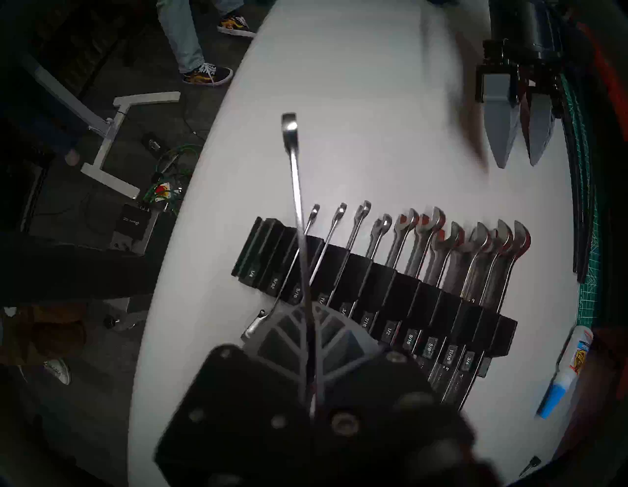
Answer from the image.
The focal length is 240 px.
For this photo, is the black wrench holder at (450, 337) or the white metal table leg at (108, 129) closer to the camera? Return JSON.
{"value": "black wrench holder"}
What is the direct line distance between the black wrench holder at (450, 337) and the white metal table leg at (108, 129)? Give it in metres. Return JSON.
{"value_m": 1.702}
